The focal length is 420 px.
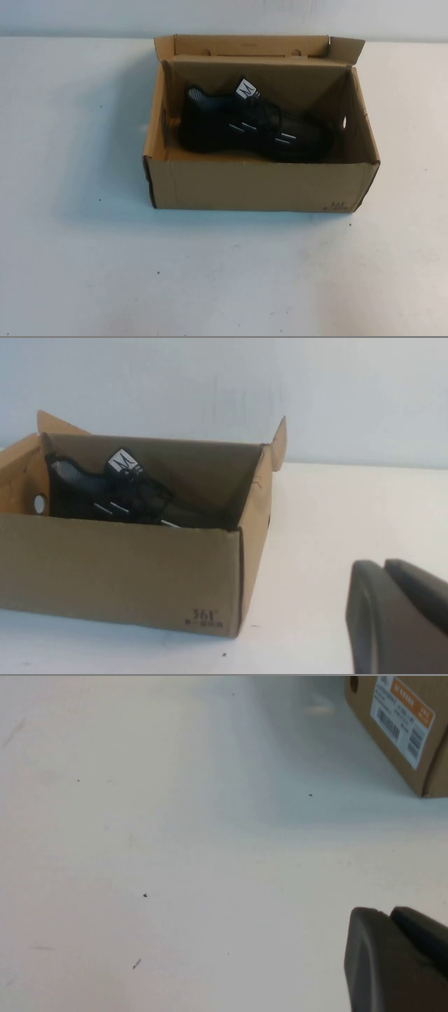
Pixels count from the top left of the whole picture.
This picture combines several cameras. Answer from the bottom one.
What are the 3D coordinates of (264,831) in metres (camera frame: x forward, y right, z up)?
(0.327, 0.033, 0.017)

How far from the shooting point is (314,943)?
0.25 m

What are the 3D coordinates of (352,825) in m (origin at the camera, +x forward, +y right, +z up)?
(0.331, 0.102, 0.022)

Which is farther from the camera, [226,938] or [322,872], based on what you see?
[322,872]

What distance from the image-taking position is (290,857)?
0.30 metres

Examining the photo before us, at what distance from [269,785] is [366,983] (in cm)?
29.3

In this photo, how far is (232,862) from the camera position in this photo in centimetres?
30.2

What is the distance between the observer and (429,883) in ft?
0.94

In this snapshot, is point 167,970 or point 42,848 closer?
point 167,970

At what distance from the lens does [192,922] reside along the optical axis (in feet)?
0.86

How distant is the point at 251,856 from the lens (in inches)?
12.07

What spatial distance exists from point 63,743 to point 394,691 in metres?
0.32

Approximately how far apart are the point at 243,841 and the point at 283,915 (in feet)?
0.24

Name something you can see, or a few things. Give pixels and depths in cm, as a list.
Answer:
- shoe box (402, 728): 36.6 cm

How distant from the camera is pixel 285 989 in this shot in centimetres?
23.0

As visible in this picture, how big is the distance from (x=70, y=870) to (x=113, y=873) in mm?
30

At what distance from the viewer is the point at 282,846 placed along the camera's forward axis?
31.4cm
